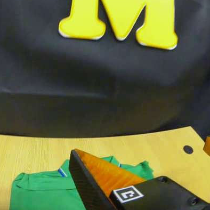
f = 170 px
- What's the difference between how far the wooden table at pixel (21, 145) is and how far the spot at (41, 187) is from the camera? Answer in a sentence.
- How much farther the wooden table at pixel (21, 145) is than the spot at (41, 187) from the camera: 9.7 centimetres.
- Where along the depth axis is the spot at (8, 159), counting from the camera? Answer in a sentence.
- Measured from the camera, the spot at (8, 159) is 38.7 centimetres away.
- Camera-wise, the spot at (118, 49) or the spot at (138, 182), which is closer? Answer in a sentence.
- Between the spot at (138, 182) and the spot at (118, 49), the nearer to the camera turns out to be the spot at (138, 182).
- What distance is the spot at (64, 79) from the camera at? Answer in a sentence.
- The spot at (64, 79) has a depth from the camera of 40.7 centimetres.
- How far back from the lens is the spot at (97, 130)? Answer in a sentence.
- From where the picture was taken, the spot at (97, 130) is about 55.0 centimetres away.
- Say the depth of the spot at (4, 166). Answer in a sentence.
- The depth of the spot at (4, 166) is 36.3 centimetres.
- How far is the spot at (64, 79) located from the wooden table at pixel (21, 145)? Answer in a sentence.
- In the real scene, the spot at (64, 79) and the wooden table at pixel (21, 145) are separated by 25.6 centimetres, point to point.
